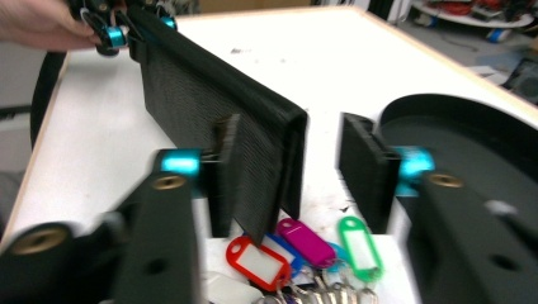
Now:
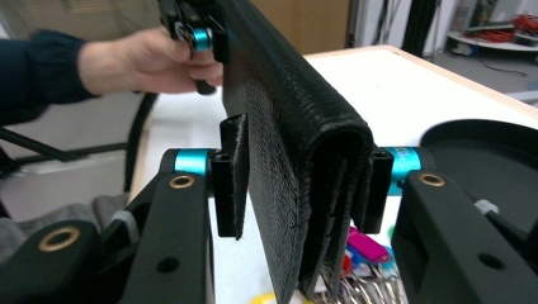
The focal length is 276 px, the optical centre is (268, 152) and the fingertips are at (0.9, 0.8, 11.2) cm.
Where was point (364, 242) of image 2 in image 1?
[309, 242]
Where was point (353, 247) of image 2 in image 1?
[295, 248]
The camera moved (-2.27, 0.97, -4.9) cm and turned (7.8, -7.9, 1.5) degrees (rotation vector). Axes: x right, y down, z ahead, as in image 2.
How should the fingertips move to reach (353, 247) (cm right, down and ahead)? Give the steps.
In image 1: (295, 248)
Lens distortion: small
With the camera's turn undone = (295, 248) rotated by (-7.8, 7.9, -1.5) degrees = (340, 294)
Shift in y = 294 - 247 = 47 px
Pixels from centre = 294 - 152 = 142 px
Depth = (focal length * move down - pixels from centre * move ahead) / shift = (276 * 0.97 - 142 * (-4.9)) / 47 = (267.72 - (-695.8)) / 47 = 963.52 / 47 = 20.5 cm
Right of the camera = (x - centre x) * depth / focal length = (353 - 268) * 20.5 / 276 = 6.3 cm
Down from the camera = (y - centre y) * depth / focal length = (247 - 152) * 20.5 / 276 = 7.1 cm
Offset = (right, down, depth) - fingertips = (6.3, 7.1, 20.5) - (0.9, 0.8, 11.2) = (5.4, 6.3, 9.3) cm
If I closed now, would that point be between the fingertips? no
